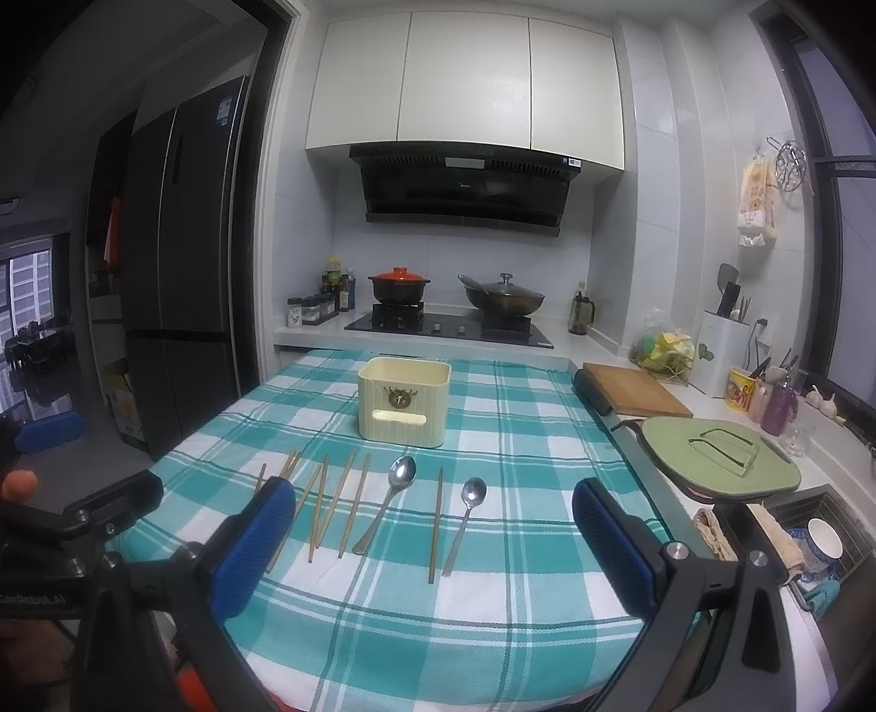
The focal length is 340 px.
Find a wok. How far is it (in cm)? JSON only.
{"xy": [503, 297], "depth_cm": 116.2}
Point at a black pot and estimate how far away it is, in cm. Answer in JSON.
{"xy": [405, 287], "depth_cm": 126.1}
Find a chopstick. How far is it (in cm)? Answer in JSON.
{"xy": [354, 507], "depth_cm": 43.8}
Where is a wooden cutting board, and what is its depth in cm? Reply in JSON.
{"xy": [630, 391], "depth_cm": 71.1}
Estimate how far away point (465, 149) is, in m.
1.02
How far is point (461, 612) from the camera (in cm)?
29.2
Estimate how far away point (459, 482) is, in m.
0.51
